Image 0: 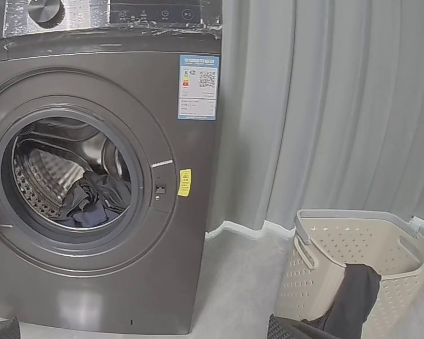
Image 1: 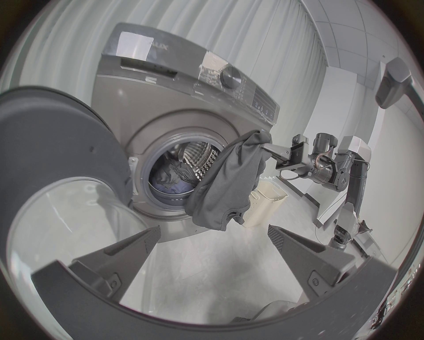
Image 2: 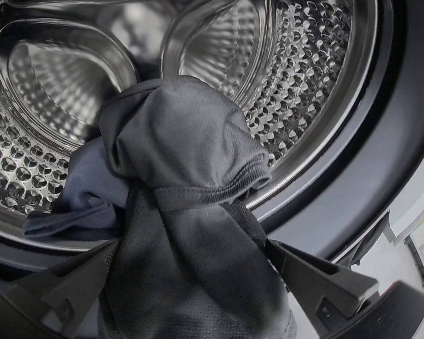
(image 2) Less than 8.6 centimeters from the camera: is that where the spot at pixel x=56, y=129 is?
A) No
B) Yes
A) No
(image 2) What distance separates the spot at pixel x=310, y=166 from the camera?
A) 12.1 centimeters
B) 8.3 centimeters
A) 12.1 centimeters
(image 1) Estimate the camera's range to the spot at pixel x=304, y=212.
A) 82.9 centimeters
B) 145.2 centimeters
B) 145.2 centimeters
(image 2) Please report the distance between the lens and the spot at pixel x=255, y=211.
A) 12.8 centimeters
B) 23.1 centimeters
A) 12.8 centimeters
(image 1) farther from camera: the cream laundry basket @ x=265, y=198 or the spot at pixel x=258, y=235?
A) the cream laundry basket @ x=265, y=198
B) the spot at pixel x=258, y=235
B) the spot at pixel x=258, y=235
